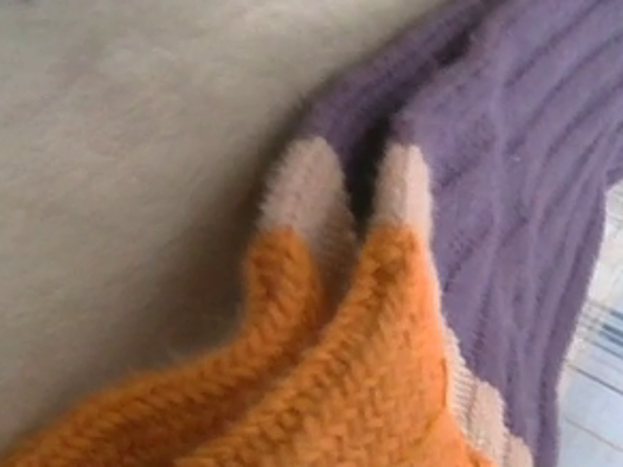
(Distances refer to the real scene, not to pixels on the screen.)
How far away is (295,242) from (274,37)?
1.9cm

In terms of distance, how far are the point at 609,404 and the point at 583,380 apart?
2.1 centimetres

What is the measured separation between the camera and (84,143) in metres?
0.065

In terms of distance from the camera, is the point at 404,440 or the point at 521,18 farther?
the point at 521,18

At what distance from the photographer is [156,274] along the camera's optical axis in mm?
81

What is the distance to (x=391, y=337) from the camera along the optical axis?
0.266 ft

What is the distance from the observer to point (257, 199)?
0.091 meters

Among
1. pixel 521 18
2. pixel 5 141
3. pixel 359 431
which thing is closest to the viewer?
pixel 5 141

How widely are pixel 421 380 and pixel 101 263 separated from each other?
3.5cm

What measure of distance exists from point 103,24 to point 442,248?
5.8 centimetres

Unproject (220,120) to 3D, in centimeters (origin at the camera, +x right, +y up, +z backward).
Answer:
(-0.9, 1.0, -7.9)

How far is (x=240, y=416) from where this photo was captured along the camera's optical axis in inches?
2.94

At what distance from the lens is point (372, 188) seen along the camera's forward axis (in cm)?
9.2

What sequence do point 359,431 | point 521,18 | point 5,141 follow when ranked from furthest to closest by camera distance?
point 521,18 > point 359,431 > point 5,141

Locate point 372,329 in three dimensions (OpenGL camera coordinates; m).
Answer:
(0.006, -0.009, -0.080)

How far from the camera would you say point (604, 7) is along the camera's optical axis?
0.430 feet

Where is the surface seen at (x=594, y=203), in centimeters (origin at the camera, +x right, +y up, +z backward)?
(5.1, 0.5, -15.6)

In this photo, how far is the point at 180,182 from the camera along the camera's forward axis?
0.078 m

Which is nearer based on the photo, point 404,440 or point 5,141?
point 5,141

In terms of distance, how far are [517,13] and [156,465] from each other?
0.236 ft

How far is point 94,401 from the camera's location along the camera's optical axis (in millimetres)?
75

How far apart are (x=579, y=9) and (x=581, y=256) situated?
0.168 ft
